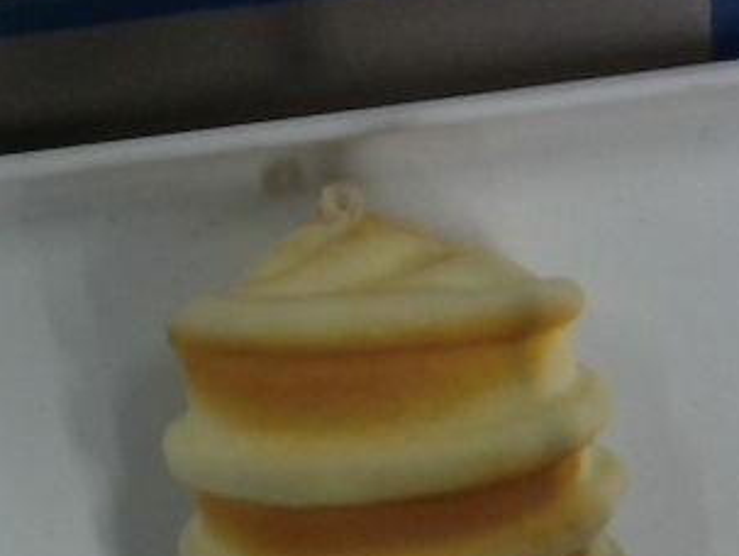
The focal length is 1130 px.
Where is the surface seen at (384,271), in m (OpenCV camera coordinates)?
(0.002, -0.001, 0.153)

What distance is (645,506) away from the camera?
0.646ft

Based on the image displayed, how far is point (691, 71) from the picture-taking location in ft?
0.55

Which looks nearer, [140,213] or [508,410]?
[508,410]

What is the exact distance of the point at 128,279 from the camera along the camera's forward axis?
17.7 cm

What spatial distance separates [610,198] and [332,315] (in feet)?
0.19

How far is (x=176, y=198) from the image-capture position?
174 mm

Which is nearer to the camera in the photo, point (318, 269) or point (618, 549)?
point (318, 269)

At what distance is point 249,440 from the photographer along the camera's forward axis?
15.0 cm

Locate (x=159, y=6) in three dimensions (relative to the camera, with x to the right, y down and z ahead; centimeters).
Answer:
(-3.1, -4.1, 16.6)

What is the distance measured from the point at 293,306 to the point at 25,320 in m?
0.06

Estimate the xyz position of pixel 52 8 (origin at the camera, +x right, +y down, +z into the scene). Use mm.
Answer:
(-47, -40, 165)

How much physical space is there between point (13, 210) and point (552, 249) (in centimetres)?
8.5

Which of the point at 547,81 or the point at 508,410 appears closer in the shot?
the point at 508,410

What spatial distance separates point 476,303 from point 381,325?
0.01m

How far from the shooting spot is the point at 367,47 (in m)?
0.17

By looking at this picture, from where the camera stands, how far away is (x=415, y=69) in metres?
0.17

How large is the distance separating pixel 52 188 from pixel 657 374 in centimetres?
10.2

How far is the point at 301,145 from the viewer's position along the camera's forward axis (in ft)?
0.57

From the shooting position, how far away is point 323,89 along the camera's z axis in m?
0.17
